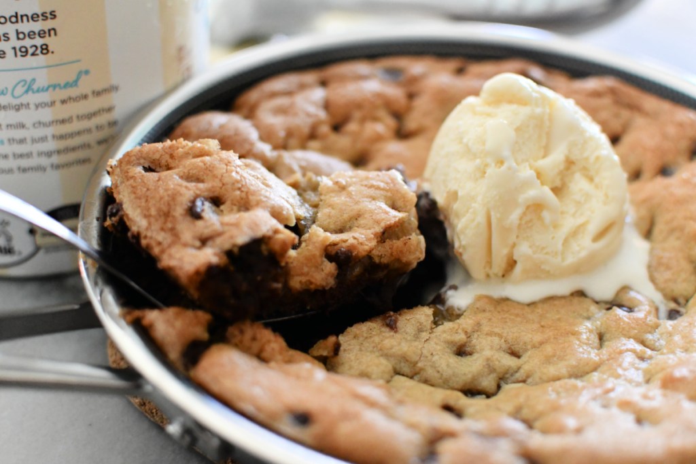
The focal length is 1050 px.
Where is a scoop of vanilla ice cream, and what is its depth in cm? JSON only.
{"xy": [526, 183], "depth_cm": 28.3}
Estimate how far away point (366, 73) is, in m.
0.36
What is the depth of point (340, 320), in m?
0.27
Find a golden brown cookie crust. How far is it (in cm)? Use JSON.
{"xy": [262, 228], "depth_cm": 24.5}
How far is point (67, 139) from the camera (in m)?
0.30
